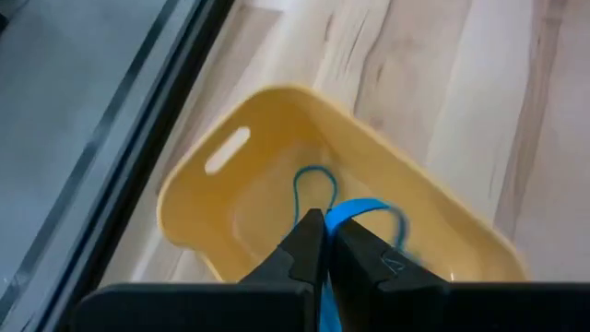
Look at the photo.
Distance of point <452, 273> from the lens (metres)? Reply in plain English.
Close to 0.158 meters.
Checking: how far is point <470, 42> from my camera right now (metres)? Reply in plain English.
0.197 meters or so.
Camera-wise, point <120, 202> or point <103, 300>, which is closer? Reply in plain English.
Point <103, 300>, it seems.
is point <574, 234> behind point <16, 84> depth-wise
no
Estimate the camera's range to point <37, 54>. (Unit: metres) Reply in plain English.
It's 1.673 meters away.
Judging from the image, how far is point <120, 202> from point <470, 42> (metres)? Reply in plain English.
Close to 0.265 meters.
